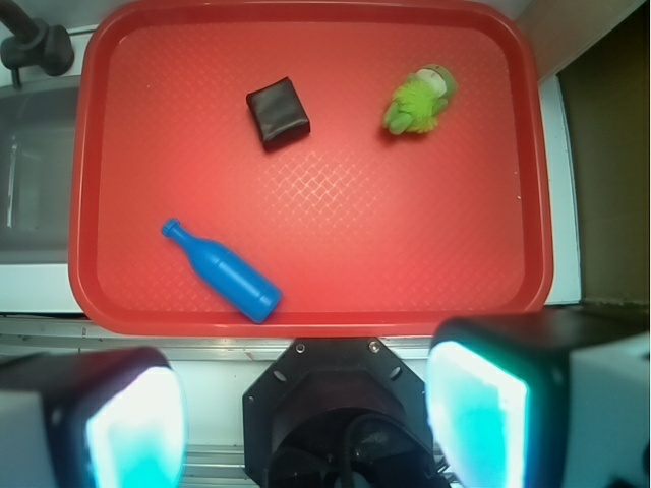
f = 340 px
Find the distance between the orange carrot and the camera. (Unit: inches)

Not in frame.

Camera distance of the red tray at x=408, y=255, in inches?

About 11.5in.

Depth estimate for the black block, please. (Unit: inches)

About 11.0in.

Point to the blue bottle.

x=221, y=272

